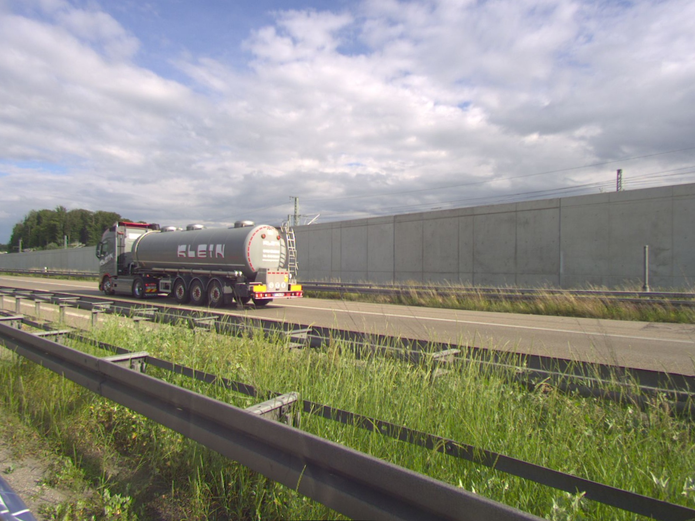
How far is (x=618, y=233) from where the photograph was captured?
2099cm

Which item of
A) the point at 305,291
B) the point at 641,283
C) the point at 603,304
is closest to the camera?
the point at 305,291

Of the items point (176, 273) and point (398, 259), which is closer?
point (176, 273)

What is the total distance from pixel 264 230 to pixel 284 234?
1.15 metres

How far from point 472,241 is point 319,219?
12939mm

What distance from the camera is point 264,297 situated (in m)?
14.9

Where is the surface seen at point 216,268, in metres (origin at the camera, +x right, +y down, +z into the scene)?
(-5.31, 0.30, 17.26)

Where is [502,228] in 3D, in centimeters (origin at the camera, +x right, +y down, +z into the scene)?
(854, -175, 2441)

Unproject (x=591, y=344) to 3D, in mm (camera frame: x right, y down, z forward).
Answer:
(5014, 1682, 9168)

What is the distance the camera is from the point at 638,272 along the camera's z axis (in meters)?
20.5

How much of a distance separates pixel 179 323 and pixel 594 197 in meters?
21.4

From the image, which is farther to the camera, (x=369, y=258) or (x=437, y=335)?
(x=369, y=258)

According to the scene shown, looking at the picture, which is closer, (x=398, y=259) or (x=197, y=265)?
(x=197, y=265)

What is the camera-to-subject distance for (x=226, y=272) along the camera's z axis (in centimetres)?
1618

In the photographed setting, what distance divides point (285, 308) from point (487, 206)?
13.8 m

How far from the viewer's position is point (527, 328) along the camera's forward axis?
12.0 metres

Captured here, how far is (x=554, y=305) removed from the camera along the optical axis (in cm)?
1691

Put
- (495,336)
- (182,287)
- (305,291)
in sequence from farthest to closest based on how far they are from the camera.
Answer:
1. (182,287)
2. (305,291)
3. (495,336)

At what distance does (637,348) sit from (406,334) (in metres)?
4.56

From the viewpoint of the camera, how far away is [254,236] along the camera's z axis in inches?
615

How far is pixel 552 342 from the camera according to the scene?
9.43 metres

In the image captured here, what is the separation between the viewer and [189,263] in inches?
723

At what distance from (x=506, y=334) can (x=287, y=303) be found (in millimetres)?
8975
